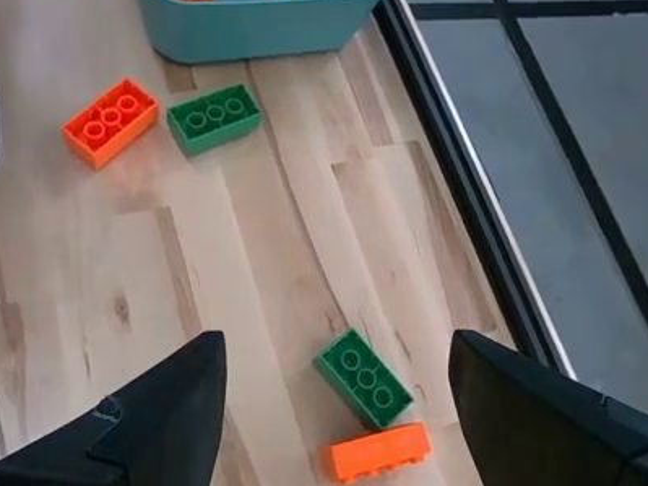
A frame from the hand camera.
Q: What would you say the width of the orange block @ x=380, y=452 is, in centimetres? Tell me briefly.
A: roughly 2.3 cm
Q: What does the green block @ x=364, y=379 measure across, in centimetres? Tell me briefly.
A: Looks like 3.7 cm.
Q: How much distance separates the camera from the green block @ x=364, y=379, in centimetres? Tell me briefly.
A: Somewhere near 35.4 cm.
